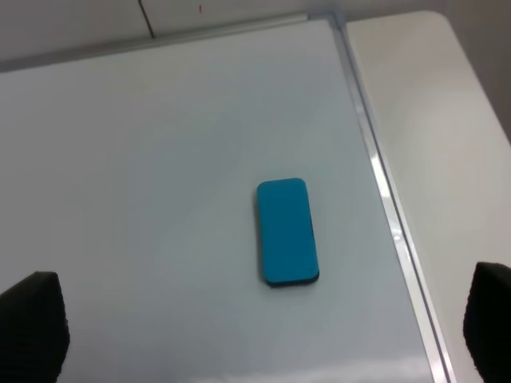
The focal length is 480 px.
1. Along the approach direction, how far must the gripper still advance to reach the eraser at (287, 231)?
Approximately 0.320 m.
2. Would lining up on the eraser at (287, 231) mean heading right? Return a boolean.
True
